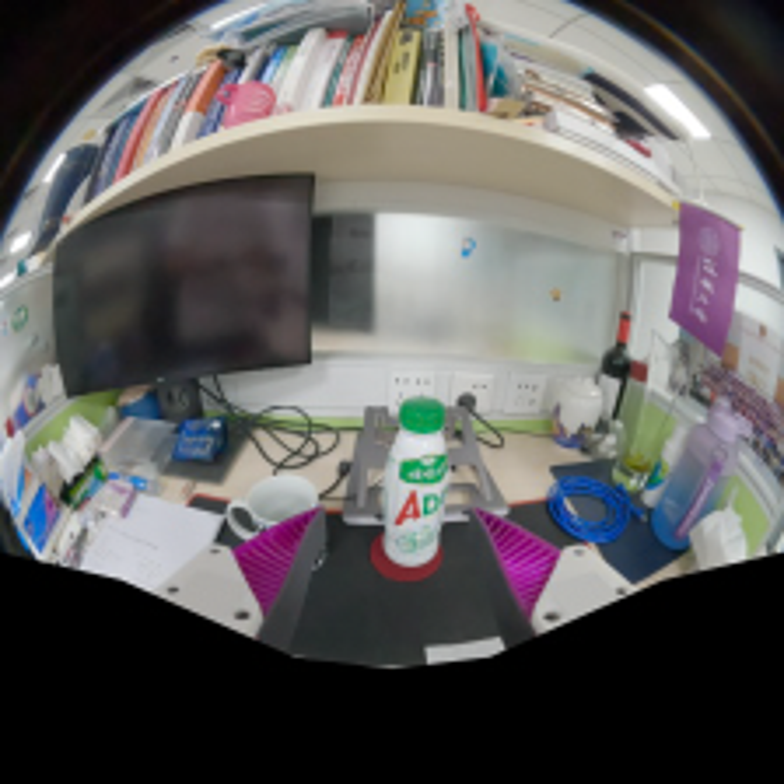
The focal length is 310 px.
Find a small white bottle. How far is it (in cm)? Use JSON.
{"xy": [418, 491], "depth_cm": 26.4}
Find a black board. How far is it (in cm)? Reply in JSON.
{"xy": [404, 614], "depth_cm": 26.1}
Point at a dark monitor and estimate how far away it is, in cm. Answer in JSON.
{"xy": [194, 281], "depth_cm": 38.0}
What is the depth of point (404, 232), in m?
0.494
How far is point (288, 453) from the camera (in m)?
0.533
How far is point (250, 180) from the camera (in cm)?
34.7
